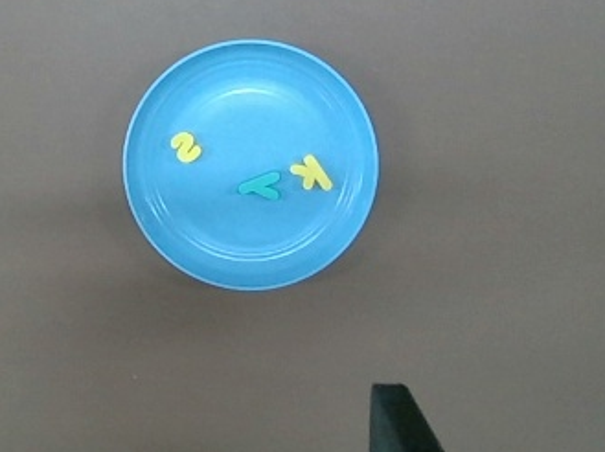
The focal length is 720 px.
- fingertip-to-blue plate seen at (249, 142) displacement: right: 42 mm, then up: 18 mm, then forward: 408 mm
